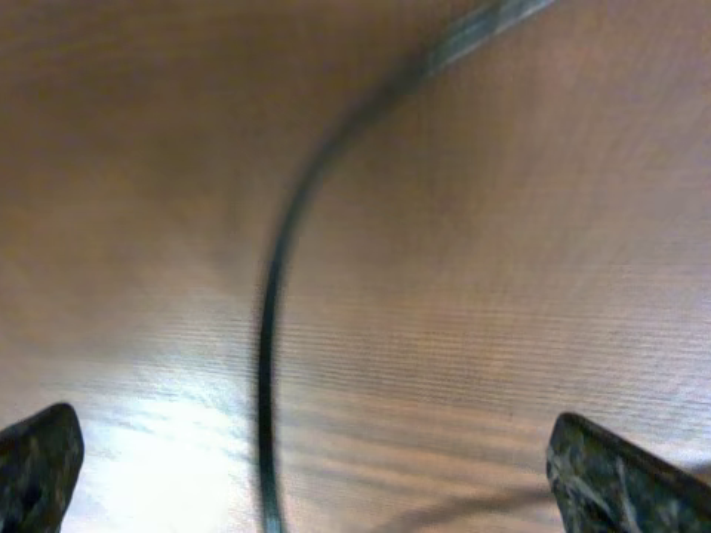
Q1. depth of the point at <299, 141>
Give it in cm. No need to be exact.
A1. 14

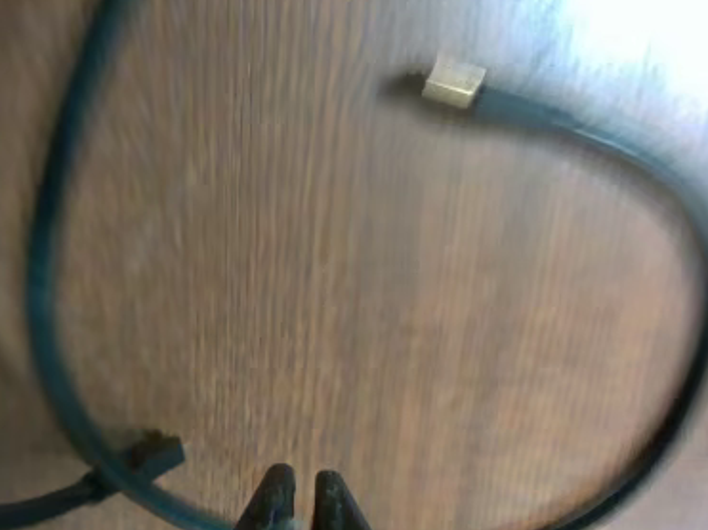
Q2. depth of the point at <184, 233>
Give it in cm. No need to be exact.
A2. 15

